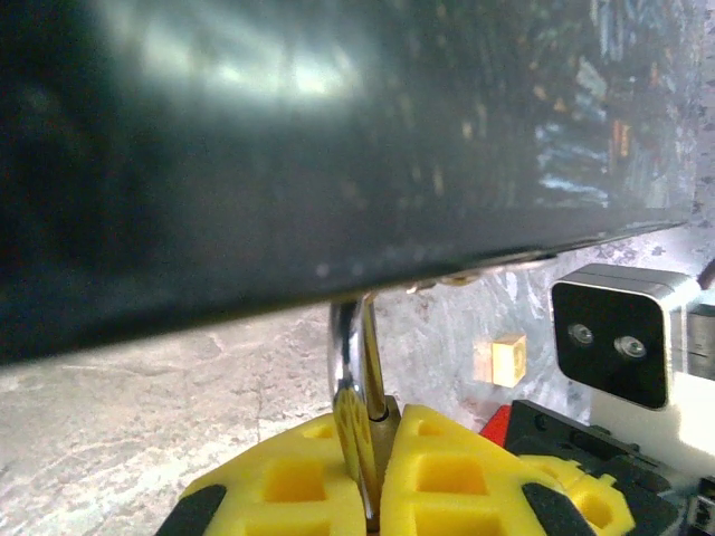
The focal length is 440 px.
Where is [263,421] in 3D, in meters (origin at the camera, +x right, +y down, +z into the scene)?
(-0.032, 0.049, 0.140)

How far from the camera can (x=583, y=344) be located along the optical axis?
0.158 m

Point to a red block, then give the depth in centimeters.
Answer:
(497,420), 30.6 centimeters

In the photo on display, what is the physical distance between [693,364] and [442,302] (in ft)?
0.390

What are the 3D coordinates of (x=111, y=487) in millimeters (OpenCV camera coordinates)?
(-60, 52, 103)

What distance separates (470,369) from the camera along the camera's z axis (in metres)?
0.274

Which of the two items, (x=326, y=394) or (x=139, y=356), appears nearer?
(x=139, y=356)

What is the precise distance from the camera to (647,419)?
149 millimetres

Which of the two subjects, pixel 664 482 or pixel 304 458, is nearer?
pixel 304 458

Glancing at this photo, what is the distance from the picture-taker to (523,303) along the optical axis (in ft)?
1.162

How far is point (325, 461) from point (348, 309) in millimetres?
25

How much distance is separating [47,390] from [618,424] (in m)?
0.176

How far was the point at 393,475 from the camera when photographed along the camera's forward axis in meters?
0.063

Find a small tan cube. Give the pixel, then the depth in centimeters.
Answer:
[499,360], 30.1 centimeters

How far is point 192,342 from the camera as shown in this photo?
118 millimetres

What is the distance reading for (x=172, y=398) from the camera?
0.375ft

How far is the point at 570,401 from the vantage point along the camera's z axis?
0.528 metres

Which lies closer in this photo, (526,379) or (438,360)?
(438,360)
